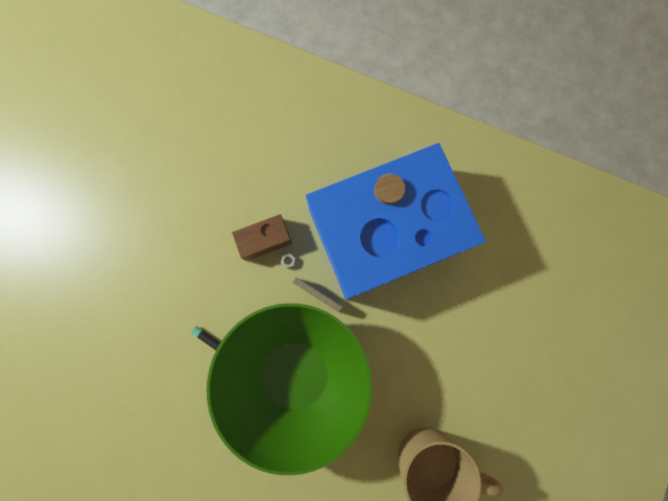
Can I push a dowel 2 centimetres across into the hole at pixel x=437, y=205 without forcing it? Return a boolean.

True

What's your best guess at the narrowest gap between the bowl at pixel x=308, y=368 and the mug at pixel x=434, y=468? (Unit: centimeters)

6

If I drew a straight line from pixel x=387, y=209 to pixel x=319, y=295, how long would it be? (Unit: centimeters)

13

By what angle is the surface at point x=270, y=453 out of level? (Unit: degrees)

61

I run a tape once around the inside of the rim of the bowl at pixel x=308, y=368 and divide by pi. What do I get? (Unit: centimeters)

16

